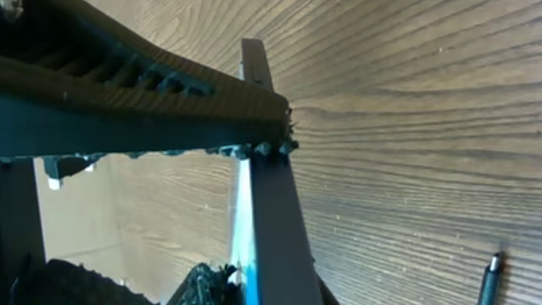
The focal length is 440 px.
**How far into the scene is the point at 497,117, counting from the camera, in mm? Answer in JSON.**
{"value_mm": 206}

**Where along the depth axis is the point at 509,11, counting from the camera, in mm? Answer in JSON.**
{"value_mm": 192}

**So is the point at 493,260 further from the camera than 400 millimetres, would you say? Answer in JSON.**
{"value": false}

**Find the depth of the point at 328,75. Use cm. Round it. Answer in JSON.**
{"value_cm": 30}

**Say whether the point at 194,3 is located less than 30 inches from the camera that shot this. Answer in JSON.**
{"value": true}

